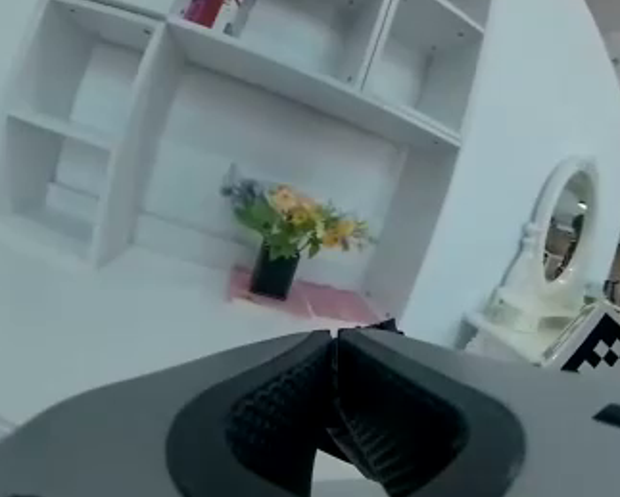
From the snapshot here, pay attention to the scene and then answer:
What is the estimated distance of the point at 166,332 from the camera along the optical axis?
459mm

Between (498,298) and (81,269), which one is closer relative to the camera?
(81,269)

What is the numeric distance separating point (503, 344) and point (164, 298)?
43.71 inches

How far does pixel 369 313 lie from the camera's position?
2.625ft

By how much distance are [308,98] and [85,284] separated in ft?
2.113

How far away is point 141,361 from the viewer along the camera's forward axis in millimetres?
377

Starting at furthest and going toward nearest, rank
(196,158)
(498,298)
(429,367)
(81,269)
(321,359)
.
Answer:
(498,298) → (196,158) → (81,269) → (321,359) → (429,367)

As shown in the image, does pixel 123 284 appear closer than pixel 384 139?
Yes

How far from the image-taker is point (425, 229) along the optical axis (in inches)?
27.78

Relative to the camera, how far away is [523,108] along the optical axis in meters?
0.904

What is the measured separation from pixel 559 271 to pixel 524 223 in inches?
19.66

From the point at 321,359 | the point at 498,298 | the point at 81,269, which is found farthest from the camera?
the point at 498,298

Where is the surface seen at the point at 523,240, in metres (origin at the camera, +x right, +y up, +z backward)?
(0.938, 0.002, -1.103)

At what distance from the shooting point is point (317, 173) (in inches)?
31.49

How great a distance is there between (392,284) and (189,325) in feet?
1.733

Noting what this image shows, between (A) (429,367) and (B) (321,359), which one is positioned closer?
(A) (429,367)

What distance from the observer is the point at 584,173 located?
3.506 ft

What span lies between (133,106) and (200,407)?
0.566 meters

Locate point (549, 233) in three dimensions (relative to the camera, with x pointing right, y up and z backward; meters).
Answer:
(1.182, 0.031, -1.177)

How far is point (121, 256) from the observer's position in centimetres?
63.3

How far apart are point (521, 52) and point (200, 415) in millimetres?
1420

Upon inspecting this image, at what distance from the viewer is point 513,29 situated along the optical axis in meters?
0.788

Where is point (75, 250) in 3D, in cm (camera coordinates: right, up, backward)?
(-50.9, -2.3, -54.7)
